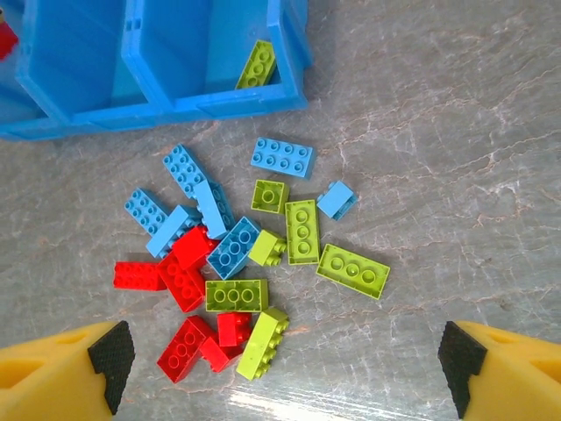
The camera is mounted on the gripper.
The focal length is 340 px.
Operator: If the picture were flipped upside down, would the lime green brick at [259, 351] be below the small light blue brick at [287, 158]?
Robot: no
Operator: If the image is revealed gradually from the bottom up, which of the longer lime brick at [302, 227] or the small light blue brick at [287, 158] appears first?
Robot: the longer lime brick
